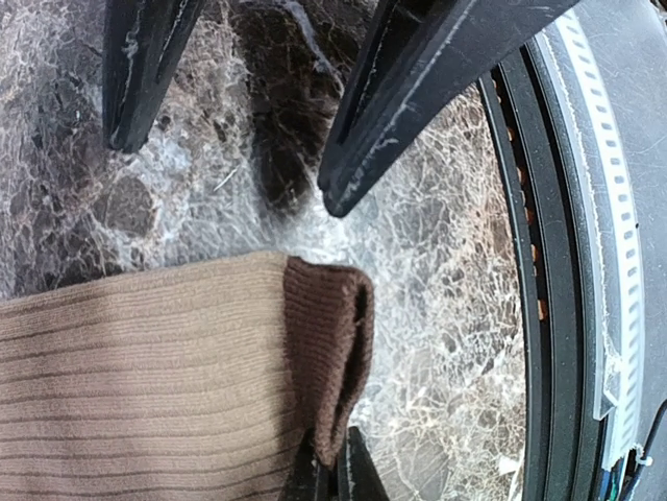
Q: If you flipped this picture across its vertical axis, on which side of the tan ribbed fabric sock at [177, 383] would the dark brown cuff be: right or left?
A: left
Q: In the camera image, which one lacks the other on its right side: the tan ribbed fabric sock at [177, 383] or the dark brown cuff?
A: the dark brown cuff
